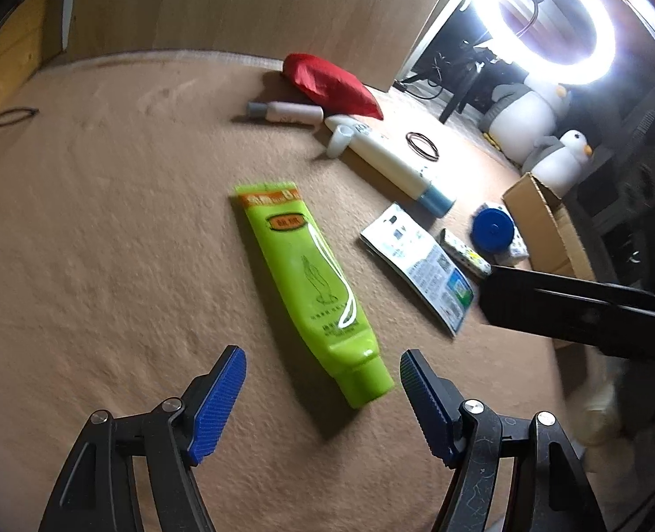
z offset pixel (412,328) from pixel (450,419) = 4.5 inches
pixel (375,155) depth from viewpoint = 9.0 inches
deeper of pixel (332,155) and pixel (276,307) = Pixel (332,155)
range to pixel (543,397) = 8.2 inches
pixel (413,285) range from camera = 7.5 inches
